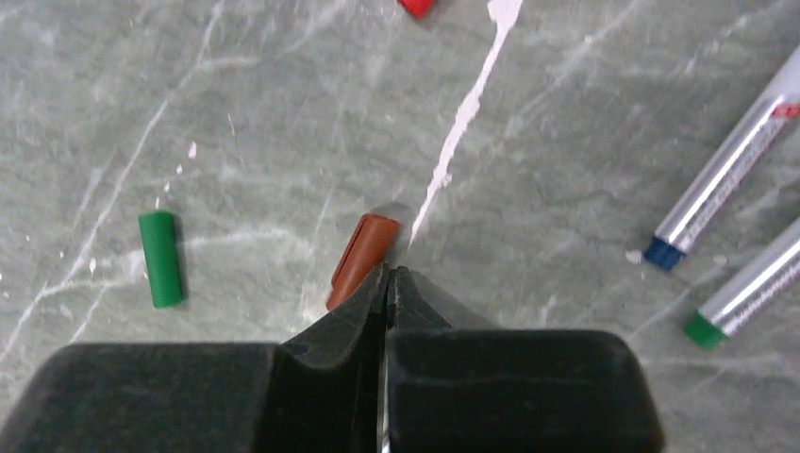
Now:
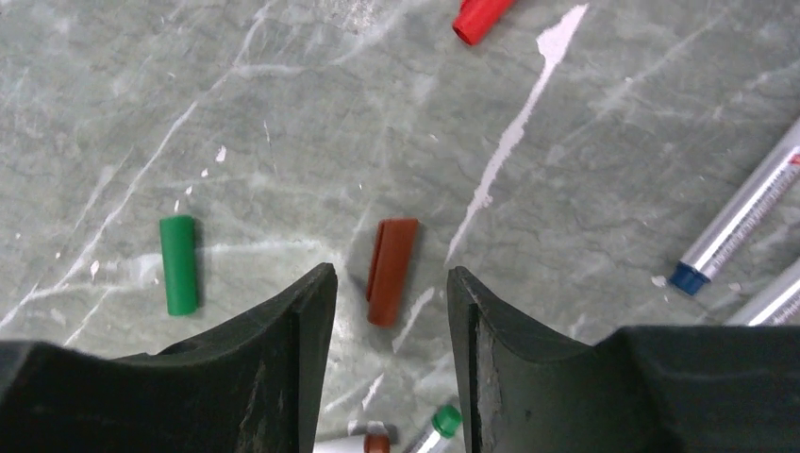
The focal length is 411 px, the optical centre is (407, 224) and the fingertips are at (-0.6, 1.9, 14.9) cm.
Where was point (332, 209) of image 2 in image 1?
[297, 198]
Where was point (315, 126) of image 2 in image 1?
[275, 116]
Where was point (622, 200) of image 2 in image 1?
[588, 171]
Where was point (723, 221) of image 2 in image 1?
[697, 187]
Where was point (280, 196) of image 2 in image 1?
[248, 188]
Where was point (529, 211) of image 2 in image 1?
[491, 188]
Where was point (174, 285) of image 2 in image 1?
[156, 279]
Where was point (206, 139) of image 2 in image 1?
[178, 136]
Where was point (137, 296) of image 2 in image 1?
[130, 291]
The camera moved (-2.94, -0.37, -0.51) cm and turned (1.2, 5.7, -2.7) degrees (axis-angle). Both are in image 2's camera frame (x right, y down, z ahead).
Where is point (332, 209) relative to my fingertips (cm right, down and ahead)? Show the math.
In image 1: (297, 198)
Lens distortion: small
Corrected for the turn = (297, 198) rotated by (-1.2, -5.7, 2.7) degrees = (253, 200)
Shift in x = 253 - 332 = -79 px
Pixels from centre = 253 - 407 = -154 px
Depth = (focal length * move right - pixels from centre * move ahead) / shift = (411 * (-2.94) - (-154) * (-0.51)) / (-79) = (-1208.34 - 78.54) / (-79) = -1286.88 / (-79) = 16.3 cm
Right of the camera = (x - centre x) * depth / focal length = (332 - 407) * 16.3 / 411 = -3.0 cm
Down from the camera = (y - centre y) * depth / focal length = (209 - 224) * 16.3 / 411 = -0.6 cm
Offset = (right, down, depth) - fingertips = (-3.0, -0.6, 16.3) - (-0.6, 1.9, 14.9) = (-2.4, -2.5, 1.4) cm
Is that point where the fingertips would close? no
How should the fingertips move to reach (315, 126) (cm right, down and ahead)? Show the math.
In image 1: (275, 116)
Lens distortion: small
Corrected for the turn = (275, 116) rotated by (-1.2, -5.7, 2.7) degrees = (234, 114)
Shift in x = 234 - 315 = -81 px
Pixels from centre = 234 - 407 = -173 px
Depth = (focal length * move right - pixels from centre * move ahead) / shift = (411 * (-2.94) - (-173) * (-0.51)) / (-81) = (-1208.34 - 88.23) / (-81) = -1296.57 / (-81) = 16.0 cm
Right of the camera = (x - centre x) * depth / focal length = (315 - 407) * 16.0 / 411 = -3.6 cm
Down from the camera = (y - centre y) * depth / focal length = (126 - 224) * 16.0 / 411 = -3.8 cm
Offset = (right, down, depth) - fingertips = (-3.6, -3.8, 16.0) - (-0.6, 1.9, 14.9) = (-3.0, -5.7, 1.1) cm
Is that point where the fingertips would close? no
